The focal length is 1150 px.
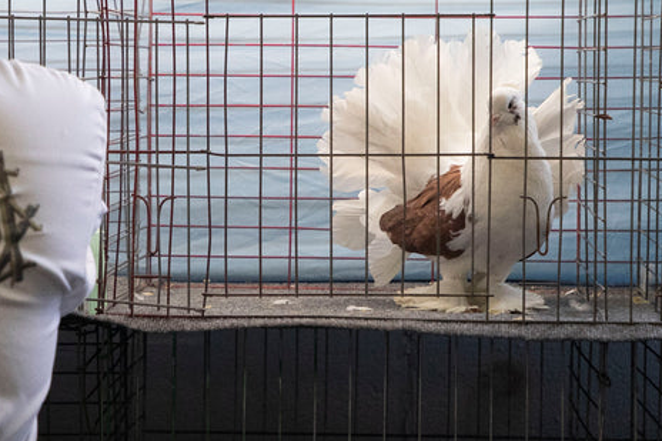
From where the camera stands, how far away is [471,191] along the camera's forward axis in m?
2.14

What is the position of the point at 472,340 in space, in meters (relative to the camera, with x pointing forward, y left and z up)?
(2.68, -0.33, -0.28)

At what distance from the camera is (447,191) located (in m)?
2.19

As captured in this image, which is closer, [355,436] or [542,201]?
[542,201]

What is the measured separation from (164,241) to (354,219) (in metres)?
0.47

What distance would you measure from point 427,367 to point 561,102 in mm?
772

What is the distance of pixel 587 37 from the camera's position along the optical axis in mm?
2592

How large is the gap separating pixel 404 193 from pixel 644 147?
25.7 inches

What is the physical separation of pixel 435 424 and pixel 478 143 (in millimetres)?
763

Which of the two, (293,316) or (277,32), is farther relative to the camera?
(277,32)

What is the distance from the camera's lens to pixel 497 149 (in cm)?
219

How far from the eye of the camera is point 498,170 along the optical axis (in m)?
2.17

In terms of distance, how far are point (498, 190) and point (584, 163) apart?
262 millimetres

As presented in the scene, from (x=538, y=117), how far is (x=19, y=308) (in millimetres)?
1421

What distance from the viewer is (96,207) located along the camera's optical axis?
4.06 ft

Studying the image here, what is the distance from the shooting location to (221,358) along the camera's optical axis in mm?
2670

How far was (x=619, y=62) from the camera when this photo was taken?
2.60 metres

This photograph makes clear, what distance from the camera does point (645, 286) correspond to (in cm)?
236

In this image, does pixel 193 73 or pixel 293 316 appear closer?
pixel 293 316

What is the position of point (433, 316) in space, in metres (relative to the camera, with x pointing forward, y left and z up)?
(2.06, -0.18, -0.17)

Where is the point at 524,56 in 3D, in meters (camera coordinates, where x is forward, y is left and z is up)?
(2.25, -0.37, 0.32)
